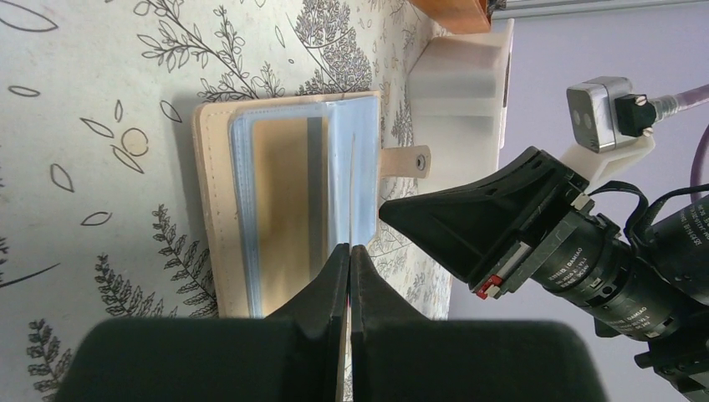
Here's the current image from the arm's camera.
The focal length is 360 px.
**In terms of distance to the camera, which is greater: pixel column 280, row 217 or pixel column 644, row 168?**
pixel column 644, row 168

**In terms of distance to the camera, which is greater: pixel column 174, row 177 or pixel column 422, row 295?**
pixel column 422, row 295

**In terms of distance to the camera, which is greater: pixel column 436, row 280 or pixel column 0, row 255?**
pixel column 436, row 280

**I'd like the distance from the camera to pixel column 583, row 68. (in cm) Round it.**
75

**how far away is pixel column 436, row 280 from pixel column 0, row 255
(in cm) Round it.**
55

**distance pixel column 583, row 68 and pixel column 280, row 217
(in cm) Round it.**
84

